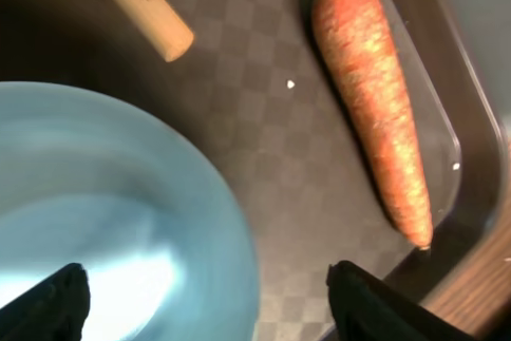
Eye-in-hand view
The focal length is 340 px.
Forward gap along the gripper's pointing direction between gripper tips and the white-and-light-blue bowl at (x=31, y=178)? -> Roughly 28 mm.
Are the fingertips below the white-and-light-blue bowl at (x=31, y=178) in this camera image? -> Yes.
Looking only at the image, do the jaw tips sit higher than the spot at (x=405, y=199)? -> No.
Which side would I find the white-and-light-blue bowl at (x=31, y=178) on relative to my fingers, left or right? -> Left.
